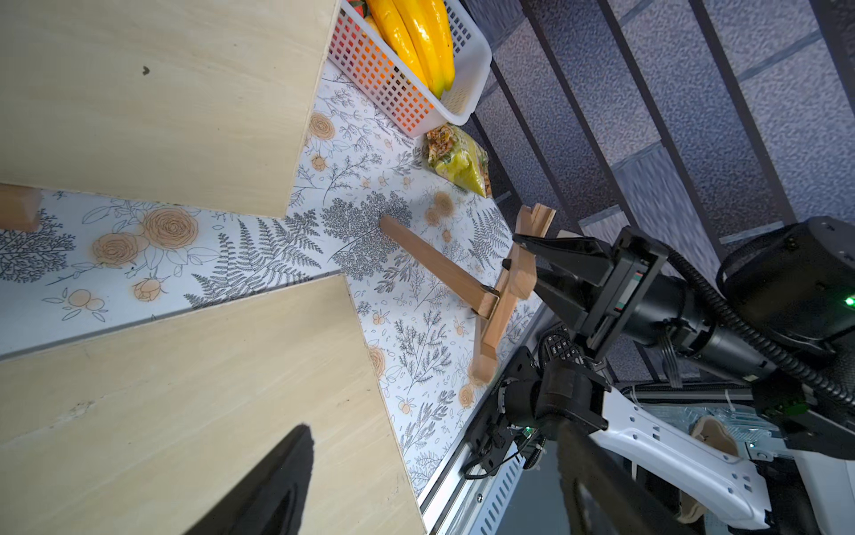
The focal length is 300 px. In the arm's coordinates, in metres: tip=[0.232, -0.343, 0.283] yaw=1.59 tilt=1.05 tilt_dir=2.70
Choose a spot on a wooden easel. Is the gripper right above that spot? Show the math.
Wooden easel: at (491, 302)
Going straight down, the gripper lands at: (265, 420)
Error right in the image ~ 0.123 m
Error up in the image ~ 0.086 m
Image right, in the arm's axes = (cos(yaw), sin(yaw)) = (cos(1.59), sin(1.59)) = (-0.019, 1.000)
Image up, in the arm's axes = (-sin(yaw), cos(yaw)) = (-1.000, -0.019)
Move = error right * image right + error up * image up = 0.123 * (-0.019, 1.000) + 0.086 * (-1.000, -0.019) = (-0.088, 0.121) m
New position = tip + move = (0.232, -0.343) + (-0.088, 0.121) = (0.144, -0.222) m
Distance to move = sqrt((-0.088)**2 + 0.121**2) = 0.150 m
Lined up (within 0.02 m)? 0.150 >= 0.02, so no
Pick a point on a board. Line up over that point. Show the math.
Board: at (144, 415)
Going straight down, the gripper lands at: (265, 420)
Error right in the image ~ -0.088 m
Error up in the image ~ 0.006 m
Image right, in the arm's axes = (cos(yaw), sin(yaw)) = (cos(1.59), sin(1.59)) = (-0.019, 1.000)
Image up, in the arm's axes = (-sin(yaw), cos(yaw)) = (-1.000, -0.019)
Move = error right * image right + error up * image up = -0.088 * (-0.019, 1.000) + 0.006 * (-1.000, -0.019) = (-0.004, -0.088) m
New position = tip + move = (0.232, -0.343) + (-0.004, -0.088) = (0.228, -0.431) m
Distance to move = sqrt((-0.004)**2 + (-0.088)**2) = 0.088 m
Already lined up (within 0.02 m)? 0.088 >= 0.02, so no
